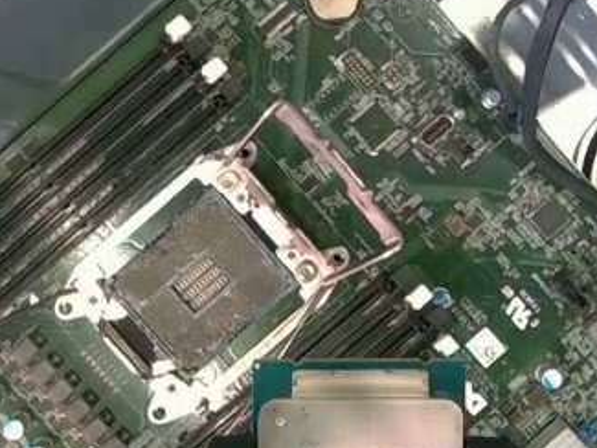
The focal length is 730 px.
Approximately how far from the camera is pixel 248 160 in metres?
0.289

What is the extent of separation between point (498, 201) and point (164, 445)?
167 millimetres

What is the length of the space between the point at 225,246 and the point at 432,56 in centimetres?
11.3

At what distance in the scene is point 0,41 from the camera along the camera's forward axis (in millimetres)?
214

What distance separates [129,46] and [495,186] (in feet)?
0.514

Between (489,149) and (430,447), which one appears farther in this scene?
(489,149)

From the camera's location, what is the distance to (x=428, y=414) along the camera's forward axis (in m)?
0.149

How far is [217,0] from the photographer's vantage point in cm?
28.6

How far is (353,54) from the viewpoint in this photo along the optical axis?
0.287 meters

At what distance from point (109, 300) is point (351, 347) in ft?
0.322

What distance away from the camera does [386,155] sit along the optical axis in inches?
11.44

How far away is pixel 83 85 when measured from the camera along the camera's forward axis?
0.950ft

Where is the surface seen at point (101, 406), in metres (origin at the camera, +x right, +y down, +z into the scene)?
(-0.079, 0.073, 0.299)

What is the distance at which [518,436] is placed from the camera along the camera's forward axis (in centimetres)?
30.0

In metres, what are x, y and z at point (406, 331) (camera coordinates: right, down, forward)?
(0.043, 0.042, 0.290)

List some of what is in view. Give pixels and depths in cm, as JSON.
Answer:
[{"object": "motherboard", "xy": [559, 254], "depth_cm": 29.3}]

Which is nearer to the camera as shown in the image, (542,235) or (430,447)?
(430,447)
